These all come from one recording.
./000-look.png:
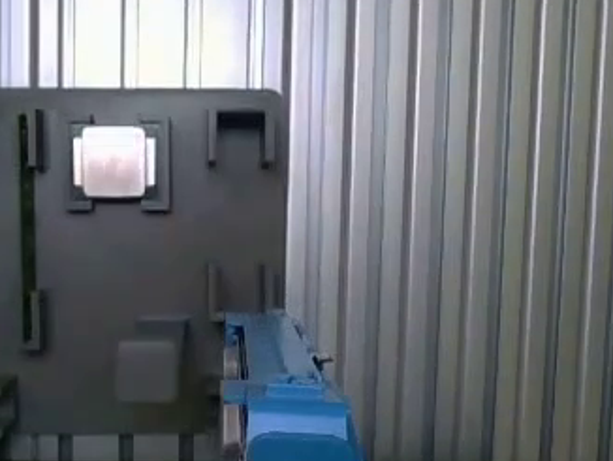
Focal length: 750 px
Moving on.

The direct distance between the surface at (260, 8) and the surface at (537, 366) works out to 29.0 centimetres.
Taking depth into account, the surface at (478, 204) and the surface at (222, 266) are 16.8 centimetres apart.
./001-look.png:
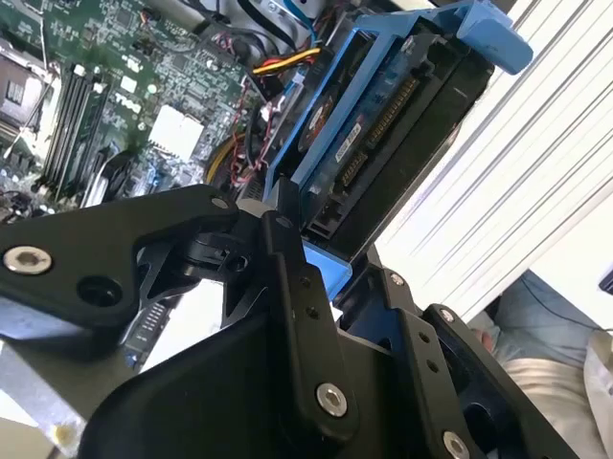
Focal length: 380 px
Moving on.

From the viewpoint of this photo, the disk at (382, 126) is 11.6 centimetres away.
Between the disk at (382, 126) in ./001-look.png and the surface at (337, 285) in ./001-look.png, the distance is 5.3 centimetres.
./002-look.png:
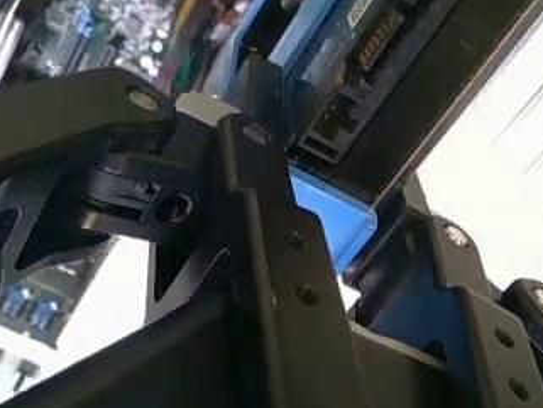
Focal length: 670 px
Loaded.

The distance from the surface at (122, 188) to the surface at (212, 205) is 1.4 centimetres.
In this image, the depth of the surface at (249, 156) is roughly 10.4 centimetres.
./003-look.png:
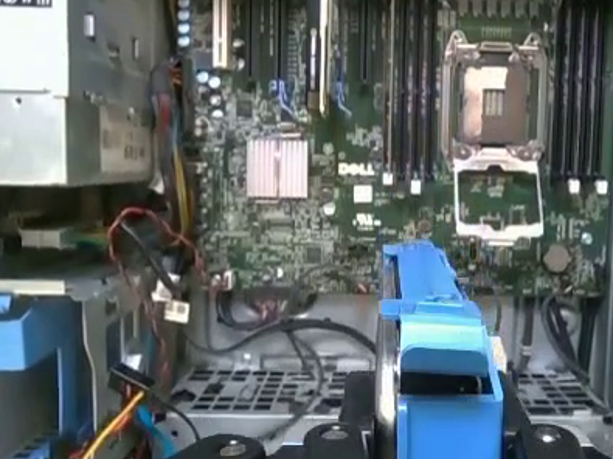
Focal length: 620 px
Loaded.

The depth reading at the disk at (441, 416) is 12.0 centimetres.
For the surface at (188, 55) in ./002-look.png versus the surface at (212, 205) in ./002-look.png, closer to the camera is the surface at (212, 205) in ./002-look.png.
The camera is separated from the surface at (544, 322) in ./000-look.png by 49.9 centimetres.
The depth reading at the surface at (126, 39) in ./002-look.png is 47.2 centimetres.
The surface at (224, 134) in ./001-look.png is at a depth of 39.4 centimetres.
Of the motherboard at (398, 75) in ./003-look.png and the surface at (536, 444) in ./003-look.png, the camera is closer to the surface at (536, 444) in ./003-look.png.
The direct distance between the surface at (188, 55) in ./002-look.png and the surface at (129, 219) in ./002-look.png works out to 31.9 centimetres.
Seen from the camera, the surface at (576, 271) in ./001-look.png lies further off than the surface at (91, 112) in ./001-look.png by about 23.8 centimetres.
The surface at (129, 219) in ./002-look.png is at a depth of 10.6 centimetres.
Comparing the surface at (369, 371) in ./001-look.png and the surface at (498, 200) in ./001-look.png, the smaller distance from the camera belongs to the surface at (369, 371) in ./001-look.png.
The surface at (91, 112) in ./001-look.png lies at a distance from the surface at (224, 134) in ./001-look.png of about 13.0 centimetres.
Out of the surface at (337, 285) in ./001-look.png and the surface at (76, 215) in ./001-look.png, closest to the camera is the surface at (76, 215) in ./001-look.png.
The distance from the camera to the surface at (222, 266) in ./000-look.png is 46.3 centimetres.
